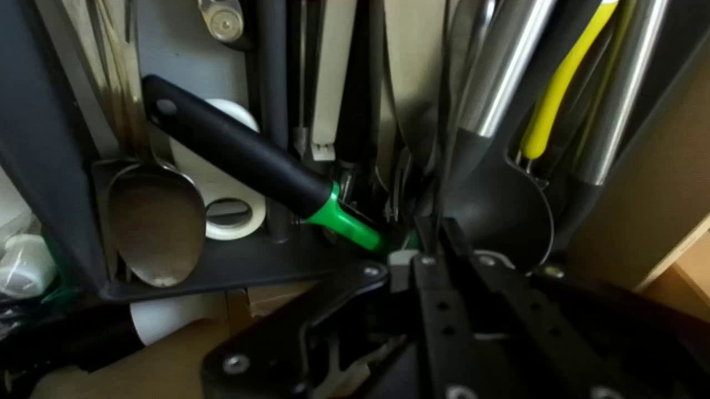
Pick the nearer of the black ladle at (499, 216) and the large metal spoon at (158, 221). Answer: The large metal spoon
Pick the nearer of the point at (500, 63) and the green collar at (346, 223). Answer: The point at (500, 63)
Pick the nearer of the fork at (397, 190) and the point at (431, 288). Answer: The point at (431, 288)
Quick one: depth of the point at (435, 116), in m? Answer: 0.227 m
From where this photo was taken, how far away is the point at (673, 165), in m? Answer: 0.251 m
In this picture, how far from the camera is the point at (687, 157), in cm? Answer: 24.3 cm
